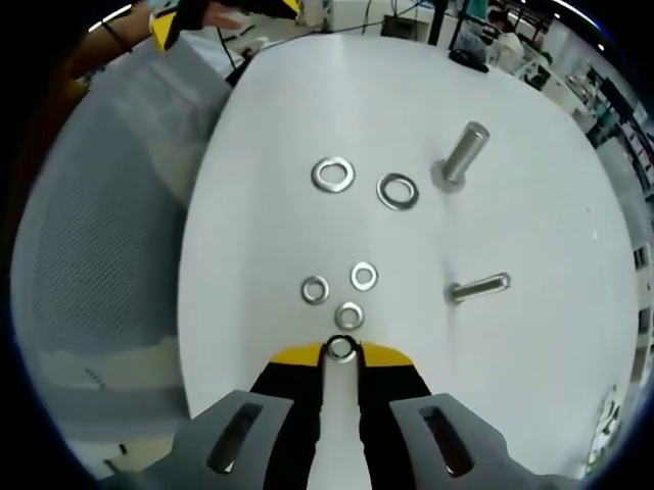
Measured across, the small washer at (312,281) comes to 1.9 centimeters.
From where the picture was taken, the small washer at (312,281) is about 15.0 centimeters away.
